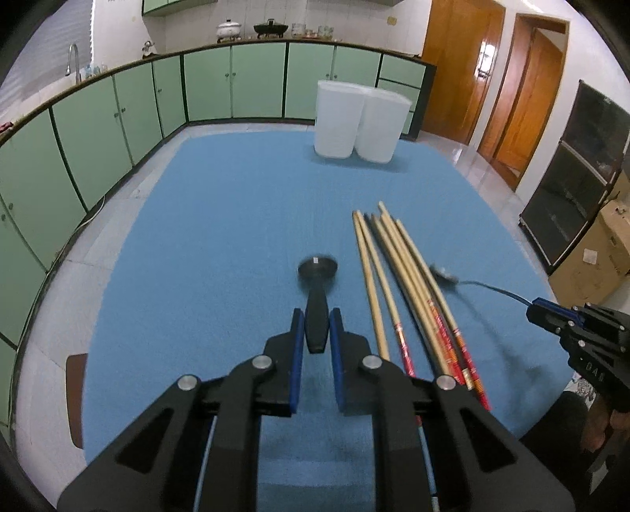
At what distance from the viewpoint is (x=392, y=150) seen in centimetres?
38.1

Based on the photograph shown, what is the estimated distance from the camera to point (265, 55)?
4.497 feet

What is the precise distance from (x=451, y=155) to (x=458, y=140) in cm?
71.6

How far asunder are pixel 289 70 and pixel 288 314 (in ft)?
6.598

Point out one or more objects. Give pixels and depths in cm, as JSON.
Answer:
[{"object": "blue mat", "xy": [221, 221], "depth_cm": 26.1}, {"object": "black spoon", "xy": [317, 294], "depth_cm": 14.3}]

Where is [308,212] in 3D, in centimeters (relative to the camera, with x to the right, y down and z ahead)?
(-0.9, -5.5, 28.4)

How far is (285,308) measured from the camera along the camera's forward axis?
0.201 metres

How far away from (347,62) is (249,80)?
805mm

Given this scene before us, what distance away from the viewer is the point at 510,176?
1.919 meters

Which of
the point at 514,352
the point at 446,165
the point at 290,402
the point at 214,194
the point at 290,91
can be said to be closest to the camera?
the point at 290,402

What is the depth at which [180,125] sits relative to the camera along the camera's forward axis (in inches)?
66.49

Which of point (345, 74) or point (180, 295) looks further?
point (345, 74)

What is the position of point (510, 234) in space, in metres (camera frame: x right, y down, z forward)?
(0.336, -0.042, 0.320)

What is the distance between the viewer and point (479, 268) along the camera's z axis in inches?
10.08

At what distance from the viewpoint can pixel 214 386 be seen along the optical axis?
0.069 m

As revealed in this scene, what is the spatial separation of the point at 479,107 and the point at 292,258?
3055 millimetres

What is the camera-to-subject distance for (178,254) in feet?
0.738

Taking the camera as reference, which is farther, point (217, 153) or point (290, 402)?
point (217, 153)
